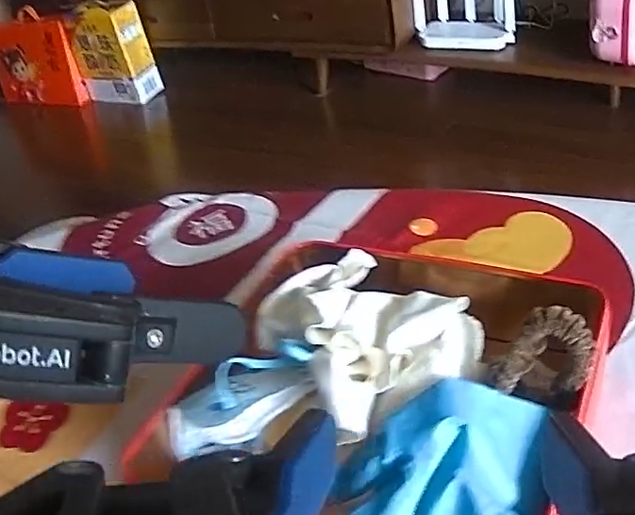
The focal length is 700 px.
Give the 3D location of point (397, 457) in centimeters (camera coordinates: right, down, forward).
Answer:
(2.8, 7.2, 24.6)

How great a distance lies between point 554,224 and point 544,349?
21.1 cm

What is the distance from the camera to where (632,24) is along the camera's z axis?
133.6 cm

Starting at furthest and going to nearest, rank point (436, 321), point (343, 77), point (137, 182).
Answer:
1. point (343, 77)
2. point (137, 182)
3. point (436, 321)

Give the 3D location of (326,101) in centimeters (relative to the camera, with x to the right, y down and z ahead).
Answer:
(1.9, -42.1, 187.5)

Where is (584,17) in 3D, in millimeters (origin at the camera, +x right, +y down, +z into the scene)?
(669, -627, 1644)

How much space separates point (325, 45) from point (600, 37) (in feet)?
2.307

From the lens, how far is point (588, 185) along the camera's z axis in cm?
136.9

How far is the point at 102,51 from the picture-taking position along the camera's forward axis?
2.046 meters

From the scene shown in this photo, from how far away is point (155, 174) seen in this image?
1.739m

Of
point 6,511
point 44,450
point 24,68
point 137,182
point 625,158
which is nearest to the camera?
point 6,511

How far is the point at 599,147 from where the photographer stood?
1.464 meters

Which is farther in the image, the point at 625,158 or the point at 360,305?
the point at 625,158

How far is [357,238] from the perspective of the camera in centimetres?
49.6

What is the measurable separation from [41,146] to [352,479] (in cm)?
202.9

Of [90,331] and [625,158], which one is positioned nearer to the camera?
[90,331]

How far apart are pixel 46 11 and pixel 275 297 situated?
7.611 feet

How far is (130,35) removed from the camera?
1.997m

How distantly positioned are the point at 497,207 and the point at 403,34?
4.191ft

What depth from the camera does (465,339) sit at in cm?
29.6

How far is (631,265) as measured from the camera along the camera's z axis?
1.375 ft

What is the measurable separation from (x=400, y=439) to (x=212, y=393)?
0.306 feet
